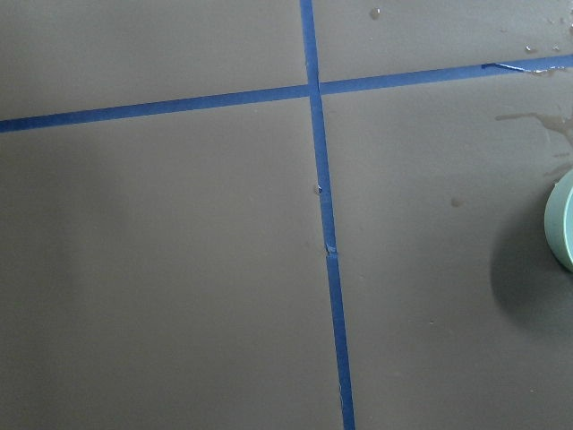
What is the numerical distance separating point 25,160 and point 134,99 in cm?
10.7

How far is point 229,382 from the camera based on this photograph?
1.171ft

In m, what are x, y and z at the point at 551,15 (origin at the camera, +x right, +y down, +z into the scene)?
(0.214, -0.164, 0.335)

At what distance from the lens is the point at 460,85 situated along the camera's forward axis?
34.0cm

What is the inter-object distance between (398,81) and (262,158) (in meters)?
0.13

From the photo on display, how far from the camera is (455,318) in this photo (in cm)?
35.1

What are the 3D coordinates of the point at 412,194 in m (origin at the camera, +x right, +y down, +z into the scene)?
(0.104, -0.019, 0.346)

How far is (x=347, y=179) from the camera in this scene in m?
0.35

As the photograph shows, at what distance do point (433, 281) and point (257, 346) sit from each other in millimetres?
158

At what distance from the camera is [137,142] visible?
13.69 inches

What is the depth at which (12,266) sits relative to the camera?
0.35 meters

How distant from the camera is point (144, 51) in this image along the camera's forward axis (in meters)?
0.34

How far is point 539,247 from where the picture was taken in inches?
13.60

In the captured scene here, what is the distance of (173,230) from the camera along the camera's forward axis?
351 mm

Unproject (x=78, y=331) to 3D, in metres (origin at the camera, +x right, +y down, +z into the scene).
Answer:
(-0.179, 0.097, 0.357)

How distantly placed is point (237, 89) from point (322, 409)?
0.919 feet

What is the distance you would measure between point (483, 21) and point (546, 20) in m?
0.05

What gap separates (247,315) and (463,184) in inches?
8.30
